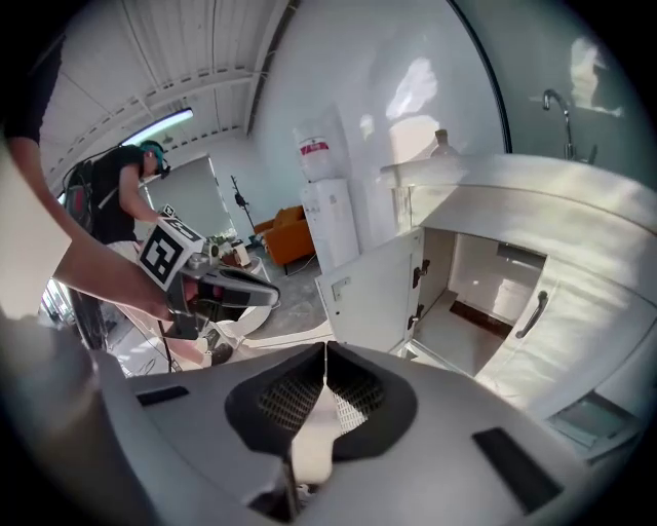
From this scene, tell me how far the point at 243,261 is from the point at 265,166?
106.38 inches

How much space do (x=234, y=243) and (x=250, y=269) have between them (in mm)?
208

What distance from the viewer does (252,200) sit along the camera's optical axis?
324.7 centimetres

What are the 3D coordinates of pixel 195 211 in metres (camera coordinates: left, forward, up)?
(3.148, 2.916, 1.235)

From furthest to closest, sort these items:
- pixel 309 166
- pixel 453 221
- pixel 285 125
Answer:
pixel 285 125, pixel 309 166, pixel 453 221

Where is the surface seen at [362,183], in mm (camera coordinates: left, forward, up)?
(-242, 1013, 564)

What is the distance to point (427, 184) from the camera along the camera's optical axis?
0.24 metres

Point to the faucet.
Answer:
[559,100]

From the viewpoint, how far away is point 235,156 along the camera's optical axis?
9.442 feet

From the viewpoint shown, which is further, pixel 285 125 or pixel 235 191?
pixel 235 191

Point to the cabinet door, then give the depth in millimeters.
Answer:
[375, 293], 306 millimeters

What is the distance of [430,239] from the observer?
0.43 m

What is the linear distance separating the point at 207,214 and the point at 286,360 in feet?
14.17

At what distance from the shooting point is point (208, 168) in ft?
9.20

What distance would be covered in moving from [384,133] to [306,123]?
0.59 m

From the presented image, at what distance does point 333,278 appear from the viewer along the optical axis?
24.1 centimetres

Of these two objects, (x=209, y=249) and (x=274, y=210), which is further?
(x=274, y=210)

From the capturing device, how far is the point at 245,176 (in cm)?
306.9

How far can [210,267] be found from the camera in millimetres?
189
